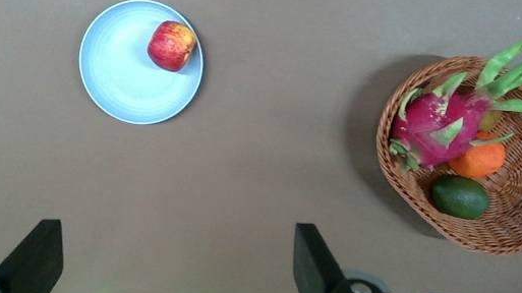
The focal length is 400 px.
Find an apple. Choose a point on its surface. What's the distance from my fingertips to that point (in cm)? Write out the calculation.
Where the fingertips would meet: at (178, 245), depth ≈ 16.4 cm
Apple: at (172, 44), depth ≈ 57.1 cm
Ahead = object depth - fingertip depth = 57.1 - 16.4 = 40.7 cm
Right of the fingertips ≈ -3.5 cm
Down from the fingertips ≈ -13.8 cm
Distance = √(ahead² + right² + down²) = √(40.7² + (-3.5)² + (-13.8)²) = 43.1 cm
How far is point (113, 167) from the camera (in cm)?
68.4
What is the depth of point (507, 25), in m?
0.62
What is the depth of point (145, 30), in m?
0.64
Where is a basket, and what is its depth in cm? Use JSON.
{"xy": [498, 232], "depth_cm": 62.6}
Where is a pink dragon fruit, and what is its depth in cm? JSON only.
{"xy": [437, 123], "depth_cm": 52.6}
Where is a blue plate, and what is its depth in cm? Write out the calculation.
Pixel: (135, 92)
Edges: (141, 0), (141, 123)
Size in pixels = 123 - 0 = 123 px
True size ≈ 19.8 cm
Distance from the camera = focal length × true size / size in pixels = 400 × 19.8 / 123 = 64.4 cm
